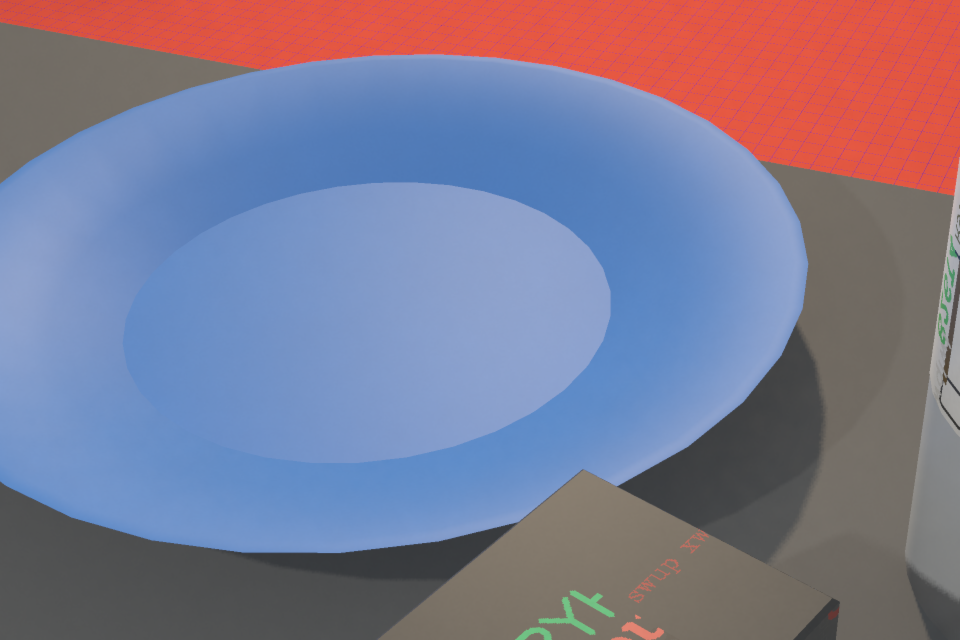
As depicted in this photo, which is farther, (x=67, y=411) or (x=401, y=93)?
(x=401, y=93)

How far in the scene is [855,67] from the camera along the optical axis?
7.393 ft

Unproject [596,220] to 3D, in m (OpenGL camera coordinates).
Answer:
(0.027, 0.023, -0.362)

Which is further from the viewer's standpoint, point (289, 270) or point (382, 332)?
point (289, 270)

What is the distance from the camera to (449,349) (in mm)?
327

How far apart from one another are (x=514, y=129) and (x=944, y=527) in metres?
0.172

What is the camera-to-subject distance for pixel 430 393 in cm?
31.6

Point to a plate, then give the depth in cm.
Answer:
[379, 301], 34.3 cm

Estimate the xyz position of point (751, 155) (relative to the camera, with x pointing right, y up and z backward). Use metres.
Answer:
(0.062, 0.037, -0.357)

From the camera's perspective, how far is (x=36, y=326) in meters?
0.330

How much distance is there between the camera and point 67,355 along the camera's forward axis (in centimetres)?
32.5

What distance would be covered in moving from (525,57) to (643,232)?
2020 millimetres

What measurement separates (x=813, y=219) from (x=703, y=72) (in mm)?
1942

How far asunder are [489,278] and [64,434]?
0.330ft

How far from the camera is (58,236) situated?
0.356 m

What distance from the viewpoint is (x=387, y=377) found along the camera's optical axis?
32.1 centimetres

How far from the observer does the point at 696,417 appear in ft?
0.925

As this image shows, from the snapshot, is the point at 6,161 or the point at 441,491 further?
the point at 6,161
